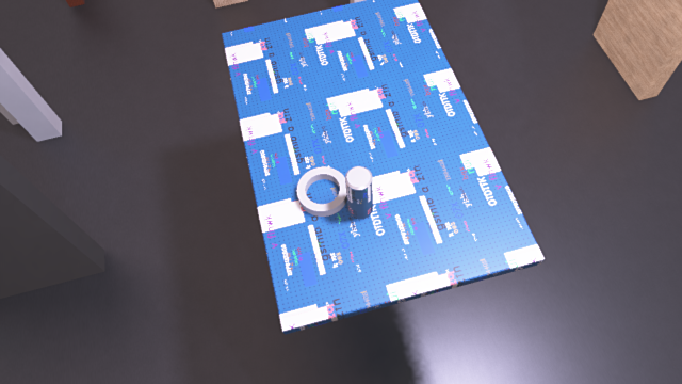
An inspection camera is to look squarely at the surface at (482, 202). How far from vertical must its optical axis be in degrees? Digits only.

0

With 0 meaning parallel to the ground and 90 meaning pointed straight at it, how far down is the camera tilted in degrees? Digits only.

60

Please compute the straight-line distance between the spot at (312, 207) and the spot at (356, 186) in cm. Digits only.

14.7

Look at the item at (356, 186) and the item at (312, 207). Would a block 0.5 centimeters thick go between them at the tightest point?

yep

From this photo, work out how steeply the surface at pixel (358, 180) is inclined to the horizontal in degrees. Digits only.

1

